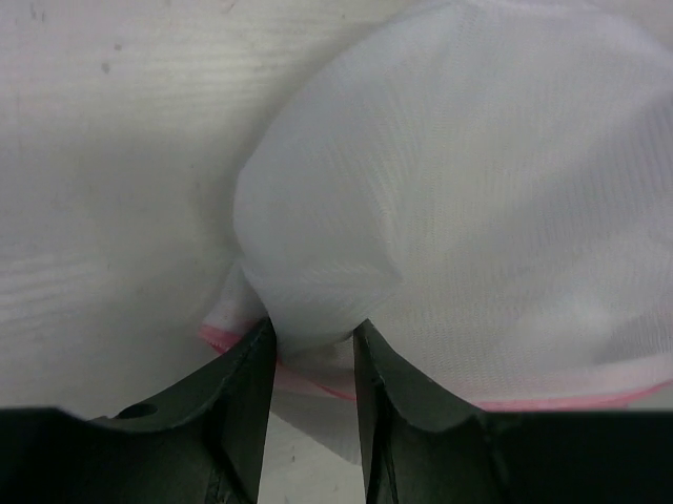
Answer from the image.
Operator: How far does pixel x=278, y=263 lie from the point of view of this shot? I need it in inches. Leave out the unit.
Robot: 5.8
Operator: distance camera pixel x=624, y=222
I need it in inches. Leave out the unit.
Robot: 7.5
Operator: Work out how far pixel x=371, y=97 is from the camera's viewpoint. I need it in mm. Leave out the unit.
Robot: 146
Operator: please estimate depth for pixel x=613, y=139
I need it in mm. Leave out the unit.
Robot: 186
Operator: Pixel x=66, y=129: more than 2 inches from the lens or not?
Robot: yes
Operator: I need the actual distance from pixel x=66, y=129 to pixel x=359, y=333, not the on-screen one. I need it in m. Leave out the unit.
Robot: 0.105
